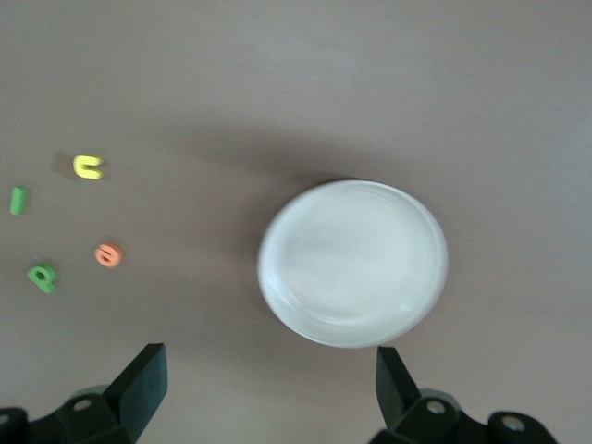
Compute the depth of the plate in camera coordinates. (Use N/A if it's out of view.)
40.6 cm.
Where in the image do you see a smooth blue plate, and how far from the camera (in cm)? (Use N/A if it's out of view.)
N/A
